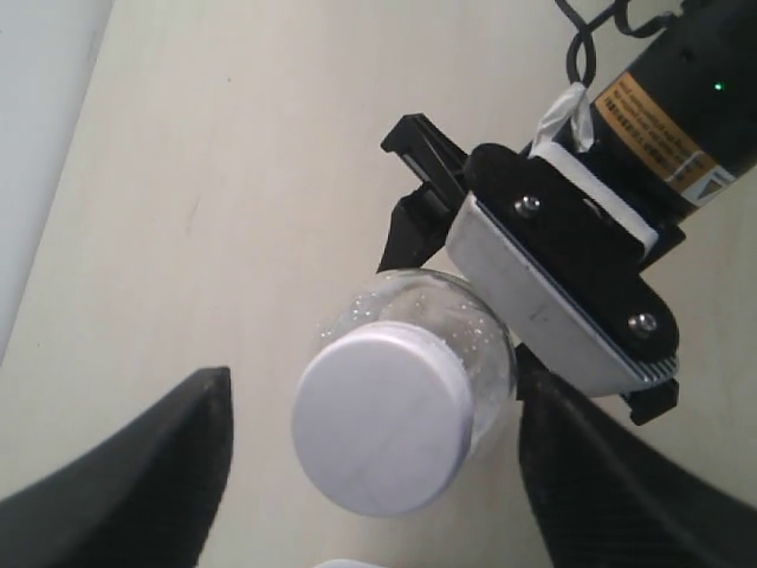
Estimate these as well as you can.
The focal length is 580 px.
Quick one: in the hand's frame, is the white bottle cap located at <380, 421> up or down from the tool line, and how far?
0.9 centimeters down
